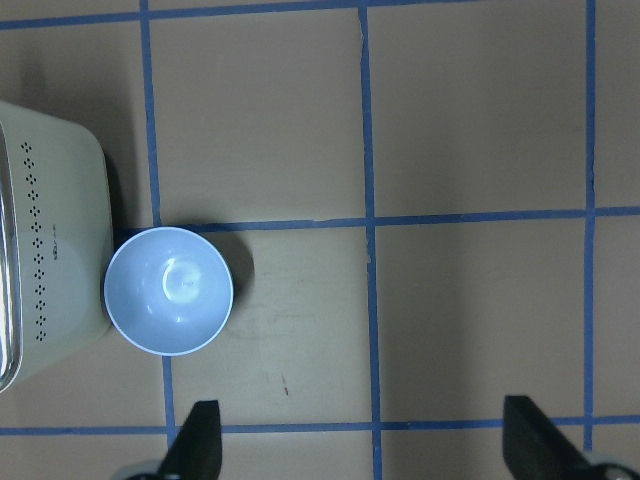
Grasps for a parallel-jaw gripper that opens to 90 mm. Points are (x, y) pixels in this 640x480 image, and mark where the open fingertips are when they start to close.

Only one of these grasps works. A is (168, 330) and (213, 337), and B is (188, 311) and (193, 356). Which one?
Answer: B

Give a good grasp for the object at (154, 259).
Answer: [[145, 222], [169, 267]]

